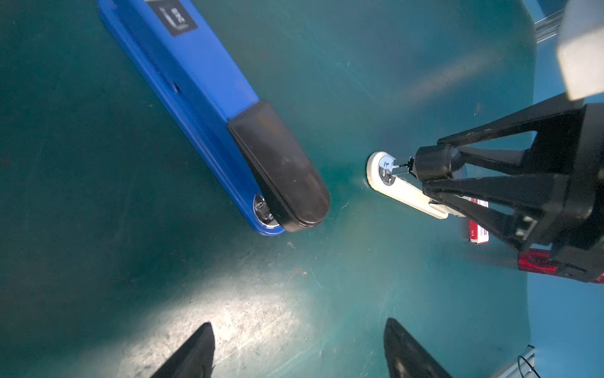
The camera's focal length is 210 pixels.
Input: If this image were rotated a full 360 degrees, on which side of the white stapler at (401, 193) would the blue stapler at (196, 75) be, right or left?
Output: left
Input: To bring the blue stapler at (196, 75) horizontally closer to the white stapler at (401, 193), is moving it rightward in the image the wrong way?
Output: no
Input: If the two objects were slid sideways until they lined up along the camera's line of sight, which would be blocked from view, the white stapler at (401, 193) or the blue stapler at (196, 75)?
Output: the white stapler
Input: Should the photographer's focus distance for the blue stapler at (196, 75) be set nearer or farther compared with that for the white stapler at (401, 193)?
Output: nearer
